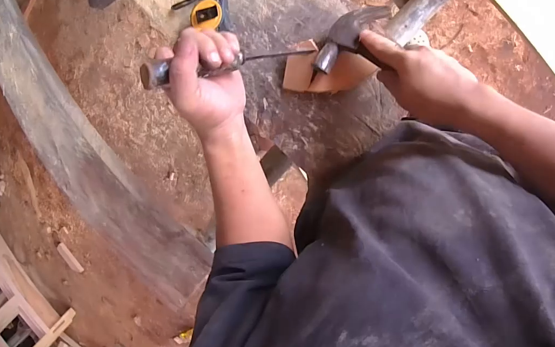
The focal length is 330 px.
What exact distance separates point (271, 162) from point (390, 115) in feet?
0.718

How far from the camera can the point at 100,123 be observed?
1.492 meters

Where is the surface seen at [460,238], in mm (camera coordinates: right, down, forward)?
(143, 55, 233)

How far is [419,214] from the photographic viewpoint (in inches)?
10.84

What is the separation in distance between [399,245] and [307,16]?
34.9 cm

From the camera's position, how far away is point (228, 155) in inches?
14.44

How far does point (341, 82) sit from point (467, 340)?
37.3 centimetres

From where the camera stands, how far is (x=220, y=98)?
33.2 cm

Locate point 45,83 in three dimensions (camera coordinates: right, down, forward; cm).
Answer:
(-52.7, -17.6, 58.5)

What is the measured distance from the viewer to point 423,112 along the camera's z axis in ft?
1.103

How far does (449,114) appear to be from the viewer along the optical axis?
0.316 meters

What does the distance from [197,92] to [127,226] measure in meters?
0.405

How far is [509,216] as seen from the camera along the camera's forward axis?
0.749 ft

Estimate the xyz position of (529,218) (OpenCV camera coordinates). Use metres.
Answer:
(0.213, 0.045, 0.225)

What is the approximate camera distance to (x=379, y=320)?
0.628 feet

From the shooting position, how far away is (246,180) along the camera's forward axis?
15.32 inches

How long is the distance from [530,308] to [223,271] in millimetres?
321
